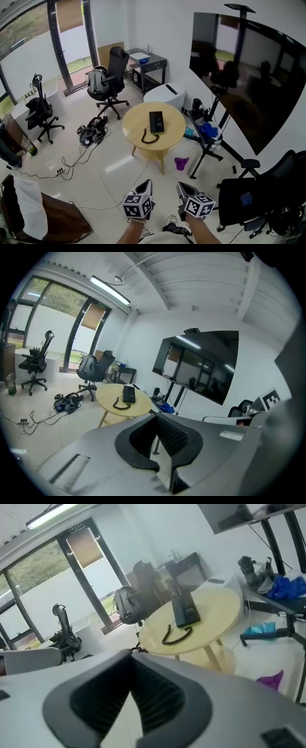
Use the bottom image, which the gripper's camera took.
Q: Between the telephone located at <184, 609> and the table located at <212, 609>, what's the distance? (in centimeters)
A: Just about 13 centimeters.
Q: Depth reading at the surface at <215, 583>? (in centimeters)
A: Close to 135 centimeters.
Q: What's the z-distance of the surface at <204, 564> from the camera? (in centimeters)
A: It's roughly 160 centimeters from the lens.
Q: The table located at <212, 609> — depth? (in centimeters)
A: Depth: 67 centimeters.
